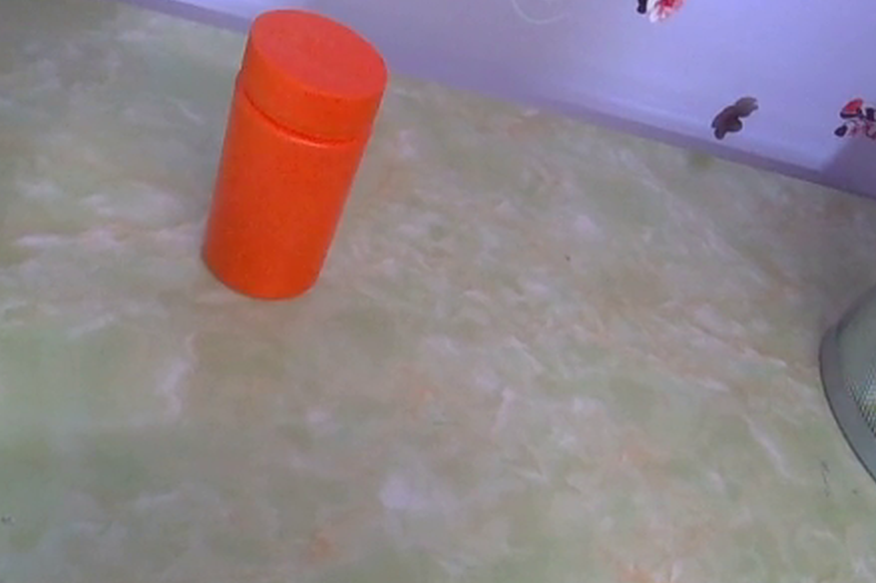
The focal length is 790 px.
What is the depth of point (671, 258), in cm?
51.8
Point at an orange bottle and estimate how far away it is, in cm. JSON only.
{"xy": [314, 78], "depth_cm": 27.3}
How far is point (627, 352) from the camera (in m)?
0.44
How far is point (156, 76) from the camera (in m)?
0.40
